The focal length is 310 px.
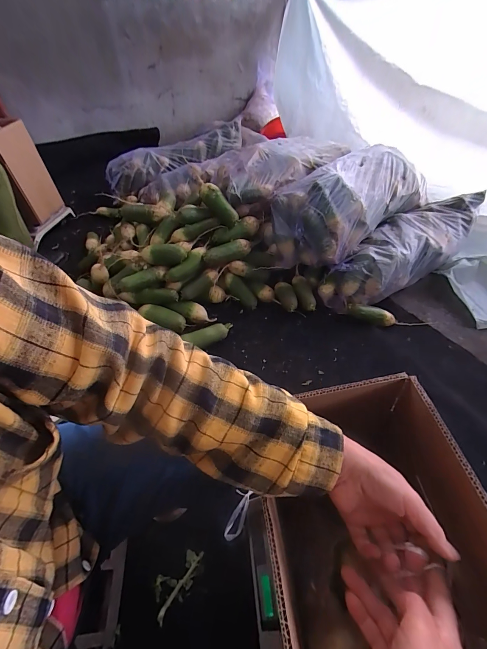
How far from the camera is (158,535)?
2.120 feet

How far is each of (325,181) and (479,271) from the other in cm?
70.3

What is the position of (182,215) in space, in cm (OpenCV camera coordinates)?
(-22.0, -39.5, 110.9)

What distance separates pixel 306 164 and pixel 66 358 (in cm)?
118.9

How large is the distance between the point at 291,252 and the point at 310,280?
5.11 inches

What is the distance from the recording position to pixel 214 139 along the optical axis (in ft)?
5.580

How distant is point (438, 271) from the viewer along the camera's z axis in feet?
3.980

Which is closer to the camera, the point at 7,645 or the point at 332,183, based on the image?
the point at 7,645

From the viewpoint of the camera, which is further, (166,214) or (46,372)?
(166,214)

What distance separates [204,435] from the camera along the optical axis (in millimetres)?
281

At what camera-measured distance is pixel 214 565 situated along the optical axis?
0.607m

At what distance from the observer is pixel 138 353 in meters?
0.271

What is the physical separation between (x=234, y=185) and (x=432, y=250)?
731mm

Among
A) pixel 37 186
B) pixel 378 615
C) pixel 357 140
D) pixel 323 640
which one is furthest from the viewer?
pixel 357 140

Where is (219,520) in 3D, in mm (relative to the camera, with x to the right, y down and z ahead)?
(-52, 420, 657)

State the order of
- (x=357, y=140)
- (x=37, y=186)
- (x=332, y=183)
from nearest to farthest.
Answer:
(x=332, y=183) → (x=37, y=186) → (x=357, y=140)

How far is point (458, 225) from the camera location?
1163 mm

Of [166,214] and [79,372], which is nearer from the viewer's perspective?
[79,372]

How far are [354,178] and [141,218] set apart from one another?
30.94 inches

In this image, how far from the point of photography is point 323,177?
95.6cm

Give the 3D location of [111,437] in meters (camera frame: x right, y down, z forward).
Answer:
(-0.128, 0.109, 0.297)

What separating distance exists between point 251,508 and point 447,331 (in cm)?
88.7

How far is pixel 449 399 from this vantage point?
84.9 cm
